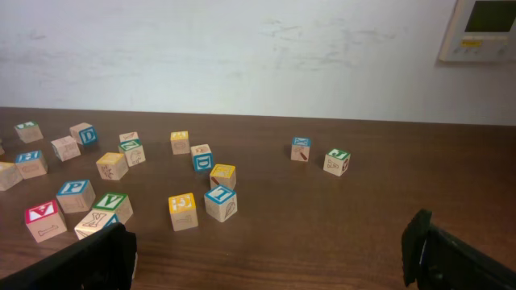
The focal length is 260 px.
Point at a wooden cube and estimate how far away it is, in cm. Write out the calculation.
Location: (45, 224)
Opposite edges: (38, 205), (51, 237)
Apparent size = sqrt((51 - 38)^2 + (237 - 205)^2) = 35 px
Actual size: about 4.1 cm
Distance from the camera = focal length * actual size / apparent size = 260 * 4.1 / 35 = 30.5 cm
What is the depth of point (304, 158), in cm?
46.1
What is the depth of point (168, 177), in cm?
42.0
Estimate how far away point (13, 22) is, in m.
0.577
